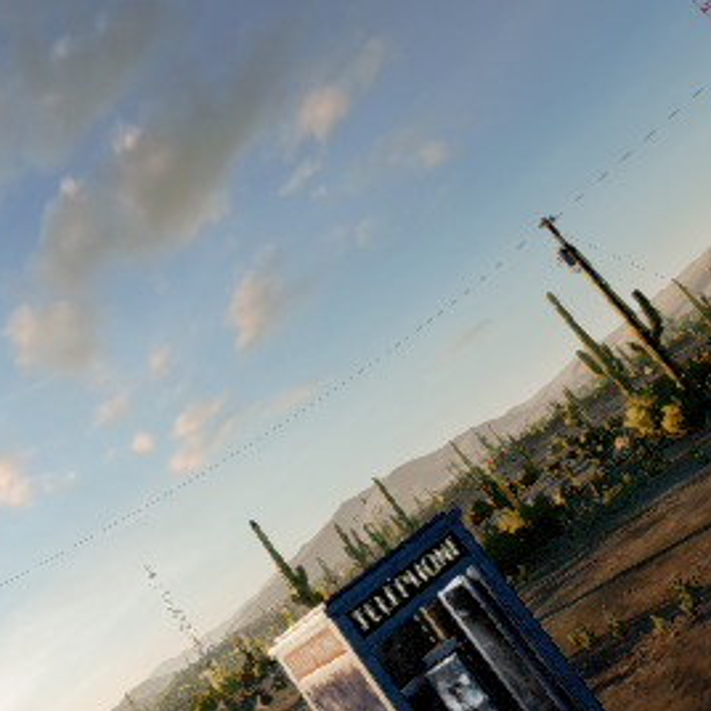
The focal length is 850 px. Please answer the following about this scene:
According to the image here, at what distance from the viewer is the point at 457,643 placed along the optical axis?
521cm

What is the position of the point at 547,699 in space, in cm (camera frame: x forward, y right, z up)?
(454, 104, -187)

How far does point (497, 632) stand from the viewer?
4634 mm

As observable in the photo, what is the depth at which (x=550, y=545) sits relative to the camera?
2258 centimetres

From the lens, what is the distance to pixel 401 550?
14.8ft

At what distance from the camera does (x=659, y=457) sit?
26373 mm

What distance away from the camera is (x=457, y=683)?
16.3 ft

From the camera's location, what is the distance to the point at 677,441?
88.3 feet

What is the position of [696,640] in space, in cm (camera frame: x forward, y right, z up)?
(916, 371, -313)

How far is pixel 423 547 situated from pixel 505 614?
1.94ft

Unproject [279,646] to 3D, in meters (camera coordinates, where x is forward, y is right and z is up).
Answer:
(4.81, -0.43, -1.68)

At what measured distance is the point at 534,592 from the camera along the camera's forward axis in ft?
63.0

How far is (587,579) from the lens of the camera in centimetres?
1671
